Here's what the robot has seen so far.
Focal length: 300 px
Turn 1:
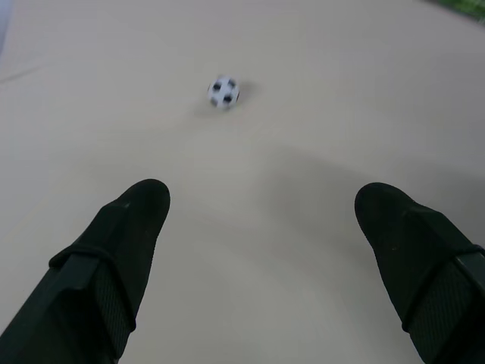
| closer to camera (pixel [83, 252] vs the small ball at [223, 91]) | pixel [83, 252] |
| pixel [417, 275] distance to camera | 3 in |
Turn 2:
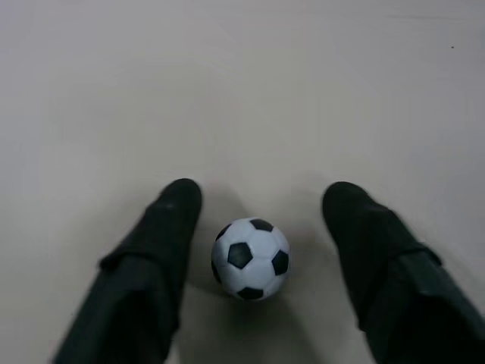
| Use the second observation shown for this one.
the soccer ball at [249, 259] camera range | 3 in |
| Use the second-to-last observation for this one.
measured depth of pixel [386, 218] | 3 in |
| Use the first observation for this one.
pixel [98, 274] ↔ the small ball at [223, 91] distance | 8 in |
